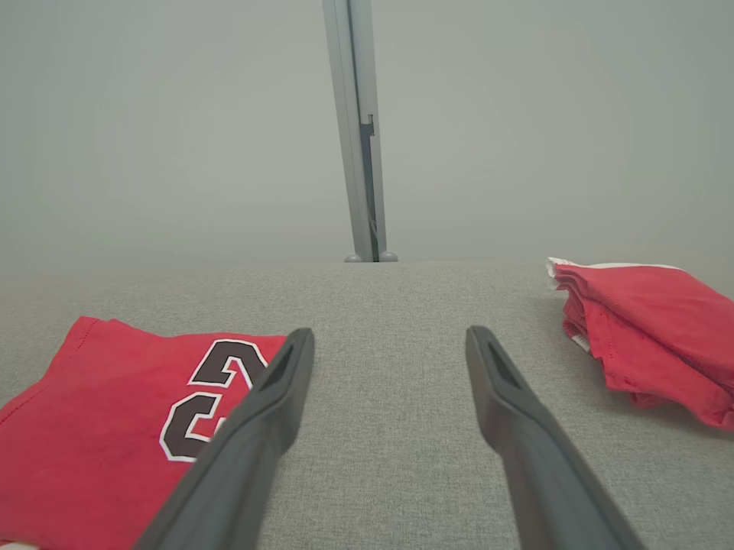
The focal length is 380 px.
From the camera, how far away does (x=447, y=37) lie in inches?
24.36

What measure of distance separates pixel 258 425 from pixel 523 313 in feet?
1.09

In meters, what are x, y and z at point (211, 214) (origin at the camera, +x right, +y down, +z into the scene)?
(-0.329, -0.127, 0.820)

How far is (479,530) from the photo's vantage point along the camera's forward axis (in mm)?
192

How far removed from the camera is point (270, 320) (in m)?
0.38

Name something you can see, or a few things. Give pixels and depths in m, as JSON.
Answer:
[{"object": "garment", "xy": [94, 412], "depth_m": 0.240}]

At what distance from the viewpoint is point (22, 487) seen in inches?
8.17

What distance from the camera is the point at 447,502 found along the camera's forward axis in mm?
207

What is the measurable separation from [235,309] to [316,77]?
0.46 metres

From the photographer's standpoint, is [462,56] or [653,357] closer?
[653,357]

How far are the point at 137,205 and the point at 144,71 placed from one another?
269 mm

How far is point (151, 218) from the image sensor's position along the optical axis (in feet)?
2.77

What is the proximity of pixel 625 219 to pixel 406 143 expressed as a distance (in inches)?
17.41

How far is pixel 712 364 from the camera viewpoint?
0.751 ft

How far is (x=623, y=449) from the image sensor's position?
0.23m

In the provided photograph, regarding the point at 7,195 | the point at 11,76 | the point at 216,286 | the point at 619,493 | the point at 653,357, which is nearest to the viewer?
the point at 619,493

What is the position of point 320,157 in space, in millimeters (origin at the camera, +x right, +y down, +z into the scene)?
(-88, -219, 732)

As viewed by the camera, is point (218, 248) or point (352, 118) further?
point (218, 248)
